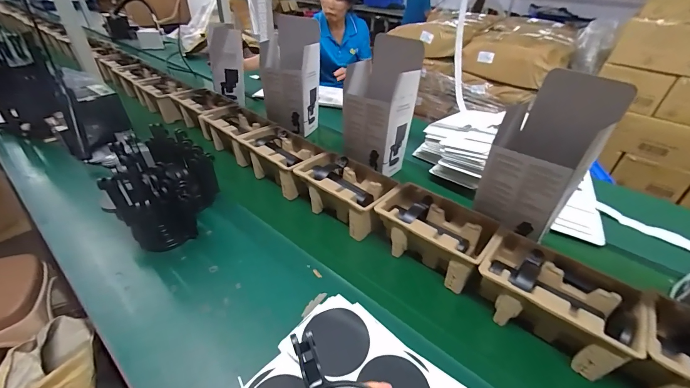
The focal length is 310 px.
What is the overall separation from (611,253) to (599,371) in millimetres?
374

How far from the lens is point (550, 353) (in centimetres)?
51.2

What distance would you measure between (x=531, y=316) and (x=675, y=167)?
4.570 ft

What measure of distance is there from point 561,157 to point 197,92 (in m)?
1.172

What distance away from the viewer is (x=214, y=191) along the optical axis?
786 mm

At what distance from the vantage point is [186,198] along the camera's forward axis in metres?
0.623

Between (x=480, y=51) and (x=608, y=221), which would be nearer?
(x=608, y=221)

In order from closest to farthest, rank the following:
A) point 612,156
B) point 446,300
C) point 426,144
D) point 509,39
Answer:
point 446,300, point 426,144, point 612,156, point 509,39

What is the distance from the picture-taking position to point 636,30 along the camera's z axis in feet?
4.178

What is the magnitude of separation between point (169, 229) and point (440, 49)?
190.2cm

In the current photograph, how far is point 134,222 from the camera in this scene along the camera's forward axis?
0.611 metres

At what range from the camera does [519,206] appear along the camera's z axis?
2.055 ft

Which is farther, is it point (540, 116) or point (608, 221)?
point (608, 221)

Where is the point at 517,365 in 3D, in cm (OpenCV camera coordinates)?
(28.1, 27.9, 50.1)

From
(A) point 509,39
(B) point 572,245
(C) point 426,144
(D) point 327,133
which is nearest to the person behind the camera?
(B) point 572,245

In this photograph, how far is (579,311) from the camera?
18.14 inches

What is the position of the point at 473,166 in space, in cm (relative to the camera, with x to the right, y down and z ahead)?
(36.8, -7.9, 88.0)

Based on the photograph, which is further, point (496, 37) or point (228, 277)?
point (496, 37)

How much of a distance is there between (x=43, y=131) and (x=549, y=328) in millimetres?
1495

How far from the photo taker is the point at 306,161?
774 millimetres

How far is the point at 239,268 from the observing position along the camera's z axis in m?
0.623

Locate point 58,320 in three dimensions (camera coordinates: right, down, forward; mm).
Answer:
(-856, 379, 920)

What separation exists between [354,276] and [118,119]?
0.932 m
